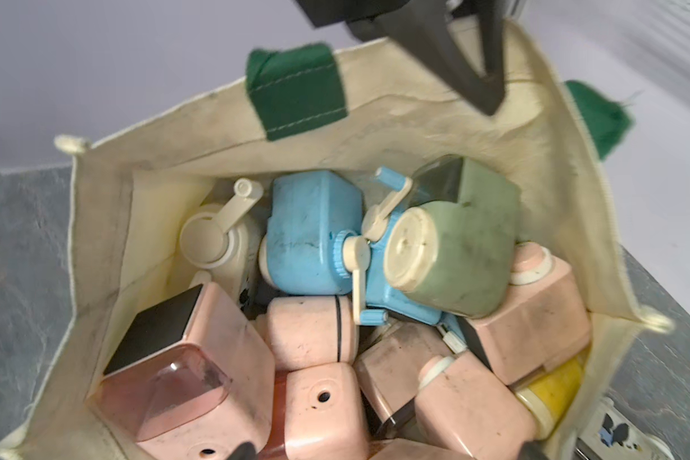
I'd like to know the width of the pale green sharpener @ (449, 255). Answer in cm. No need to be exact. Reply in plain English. The breadth of the pale green sharpener @ (449, 255) is about 8 centimeters.
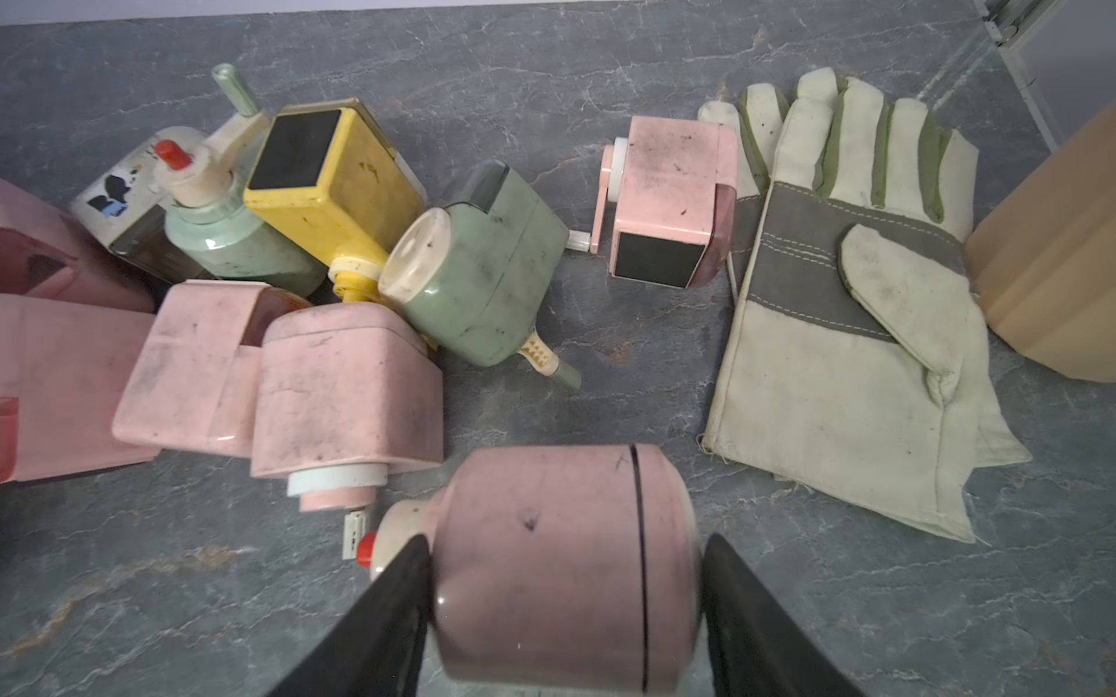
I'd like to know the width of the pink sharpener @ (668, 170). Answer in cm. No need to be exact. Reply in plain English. The breadth of the pink sharpener @ (668, 170) is about 8 centimeters.
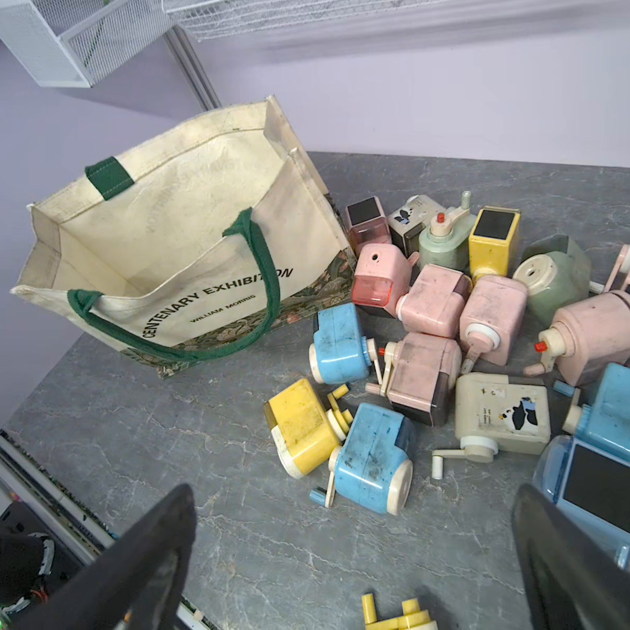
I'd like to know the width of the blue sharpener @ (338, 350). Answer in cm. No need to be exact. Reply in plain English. The breadth of the blue sharpener @ (338, 350) is about 7 centimeters.
